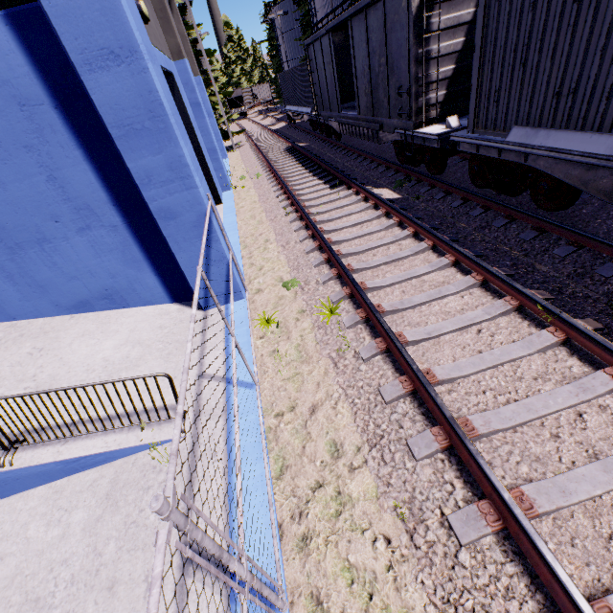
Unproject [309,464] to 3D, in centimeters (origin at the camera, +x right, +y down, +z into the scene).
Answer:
(4, 183, 356)

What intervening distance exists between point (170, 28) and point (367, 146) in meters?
9.34

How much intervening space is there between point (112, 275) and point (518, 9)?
899 centimetres

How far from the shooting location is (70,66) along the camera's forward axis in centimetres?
446

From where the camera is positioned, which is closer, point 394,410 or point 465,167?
point 394,410

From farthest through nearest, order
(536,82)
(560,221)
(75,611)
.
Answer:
1. (560,221)
2. (536,82)
3. (75,611)

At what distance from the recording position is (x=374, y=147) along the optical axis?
14.8m

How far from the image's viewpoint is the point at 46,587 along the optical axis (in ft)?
10.2

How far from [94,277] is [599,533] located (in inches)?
315

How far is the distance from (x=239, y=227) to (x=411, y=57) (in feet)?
22.1

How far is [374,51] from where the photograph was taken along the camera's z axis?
9734 mm

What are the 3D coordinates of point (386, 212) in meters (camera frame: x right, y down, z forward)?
(2.15, -2.53, 8.23)

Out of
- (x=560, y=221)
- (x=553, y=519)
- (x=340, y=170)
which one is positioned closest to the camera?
(x=553, y=519)

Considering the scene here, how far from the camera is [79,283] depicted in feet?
20.3

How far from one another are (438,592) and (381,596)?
0.46m

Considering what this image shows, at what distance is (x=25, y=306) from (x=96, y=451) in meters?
4.14

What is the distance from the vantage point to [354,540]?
2.90 m

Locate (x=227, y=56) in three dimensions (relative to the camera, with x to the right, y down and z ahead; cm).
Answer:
(-1919, -6060, 7444)

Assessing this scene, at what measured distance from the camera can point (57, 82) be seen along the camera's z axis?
4531mm

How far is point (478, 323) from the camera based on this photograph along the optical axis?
179 inches

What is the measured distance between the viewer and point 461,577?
8.25 ft

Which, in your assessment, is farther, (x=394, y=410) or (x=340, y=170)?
(x=340, y=170)
